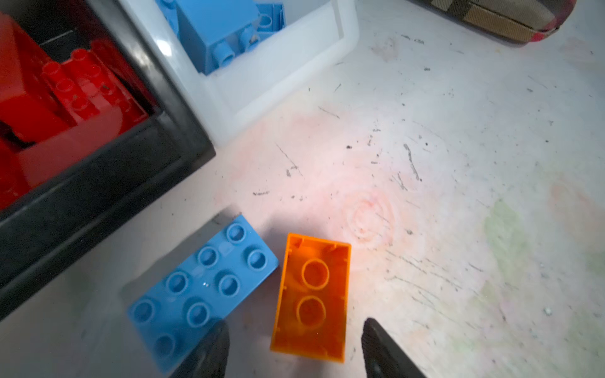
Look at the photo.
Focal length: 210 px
Can you estimate how far the upturned orange plastic brick @ (313,294) is from the flat light blue brick @ (202,291)?

In the real scene, the flat light blue brick @ (202,291) and the upturned orange plastic brick @ (313,294) are separated by 0.050 metres, point to point.

What gripper opening do I need for the upturned orange plastic brick @ (313,294)?

The physical width of the upturned orange plastic brick @ (313,294) comes out to 0.031 metres.

Depth of the flat light blue brick @ (202,291) from the viewer?

The depth of the flat light blue brick @ (202,291) is 0.095 metres.

